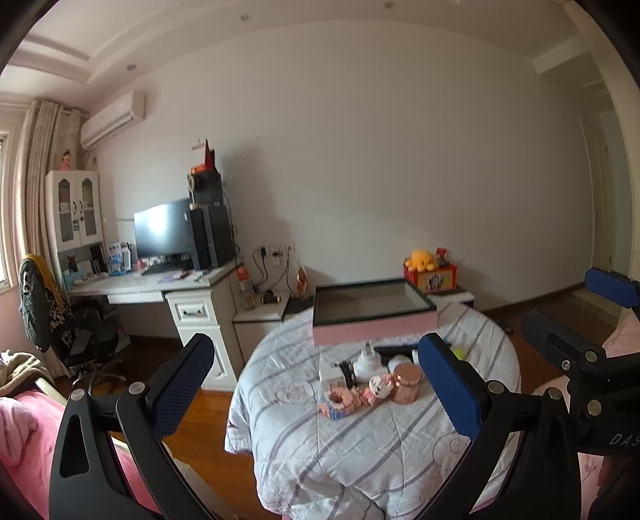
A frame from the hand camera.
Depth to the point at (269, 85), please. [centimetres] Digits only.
141.0
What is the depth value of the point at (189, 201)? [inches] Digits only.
56.9
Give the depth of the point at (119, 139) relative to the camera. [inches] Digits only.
59.3
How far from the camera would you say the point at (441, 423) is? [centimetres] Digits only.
25.0
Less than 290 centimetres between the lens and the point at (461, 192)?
Yep.
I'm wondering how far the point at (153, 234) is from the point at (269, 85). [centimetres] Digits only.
135.6
